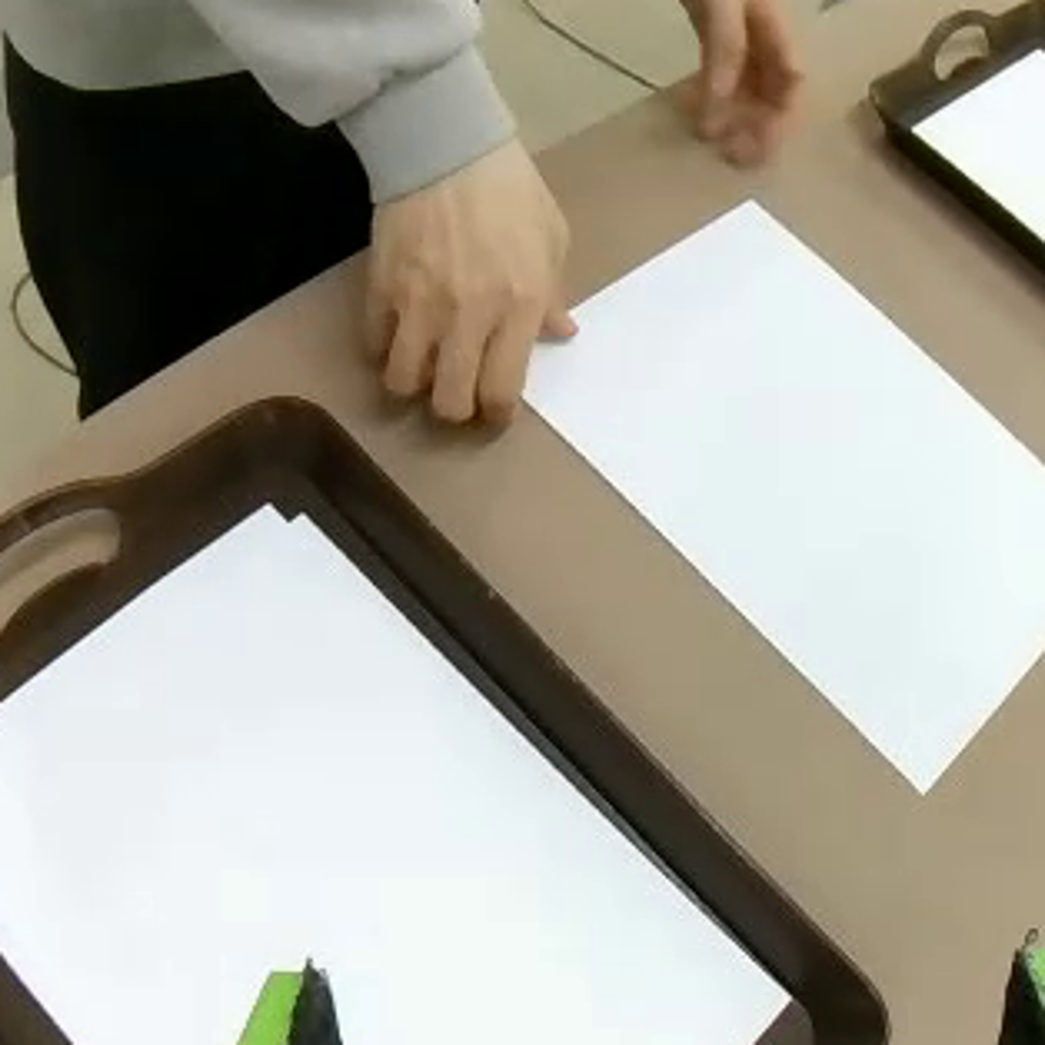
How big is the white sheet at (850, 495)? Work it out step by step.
Actual size: about 29.5 cm
Edges: (630, 276), (1026, 671)
Size in pixels = sqrt((1026 - 630)^2 + (671 - 276)^2) = 559 px
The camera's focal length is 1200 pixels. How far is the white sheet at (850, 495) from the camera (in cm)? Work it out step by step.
Depth = focal length * actual size / size in pixels = 1200 * 29.5 / 559 = 63.3 cm
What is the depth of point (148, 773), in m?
0.455
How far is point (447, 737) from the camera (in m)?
0.494
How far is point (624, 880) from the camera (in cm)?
48.6
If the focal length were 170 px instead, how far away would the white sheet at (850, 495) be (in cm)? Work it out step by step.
Depth = focal length * actual size / size in pixels = 170 * 29.5 / 559 = 9.0 cm
